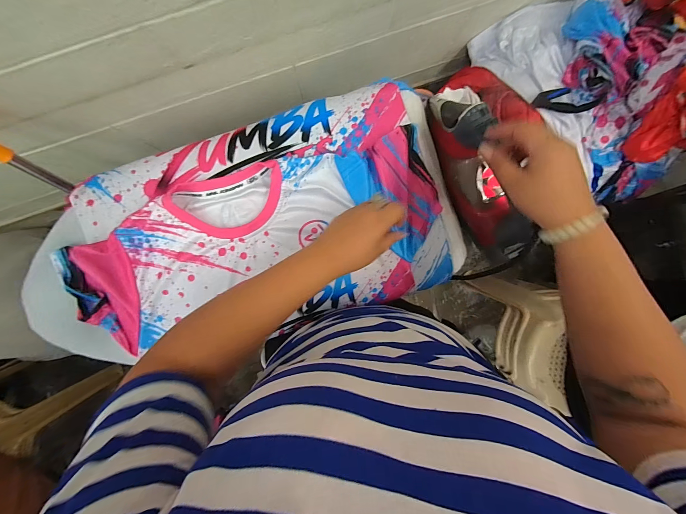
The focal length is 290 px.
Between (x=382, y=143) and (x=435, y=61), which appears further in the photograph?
(x=435, y=61)

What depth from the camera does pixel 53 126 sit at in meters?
0.55

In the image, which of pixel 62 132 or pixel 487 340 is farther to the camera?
pixel 487 340

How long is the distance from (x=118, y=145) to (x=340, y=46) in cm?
55.3

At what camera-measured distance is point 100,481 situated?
182mm

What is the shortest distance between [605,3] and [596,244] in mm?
659

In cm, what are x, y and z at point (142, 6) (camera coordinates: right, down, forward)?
(-26.4, -33.1, 39.0)

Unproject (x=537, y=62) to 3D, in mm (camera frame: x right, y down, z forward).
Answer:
(434, -436, 654)

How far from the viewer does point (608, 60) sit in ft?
1.90

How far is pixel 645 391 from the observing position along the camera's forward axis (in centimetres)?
25.3

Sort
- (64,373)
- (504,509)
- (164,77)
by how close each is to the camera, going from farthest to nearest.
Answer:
(64,373)
(164,77)
(504,509)

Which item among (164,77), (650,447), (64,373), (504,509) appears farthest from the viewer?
(64,373)

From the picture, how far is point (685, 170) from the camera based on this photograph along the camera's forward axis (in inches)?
38.12

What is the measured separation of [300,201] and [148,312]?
29.8cm

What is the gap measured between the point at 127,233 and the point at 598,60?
930 millimetres

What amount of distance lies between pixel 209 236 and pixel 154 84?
331 mm

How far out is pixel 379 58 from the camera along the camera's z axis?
699mm

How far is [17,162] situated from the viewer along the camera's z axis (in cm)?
50.2

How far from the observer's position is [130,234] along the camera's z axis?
1.469ft

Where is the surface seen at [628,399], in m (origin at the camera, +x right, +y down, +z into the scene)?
(0.256, 0.128, 0.263)

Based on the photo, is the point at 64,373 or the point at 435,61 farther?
the point at 64,373

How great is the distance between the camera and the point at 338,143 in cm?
47.1

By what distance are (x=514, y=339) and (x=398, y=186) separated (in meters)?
0.63
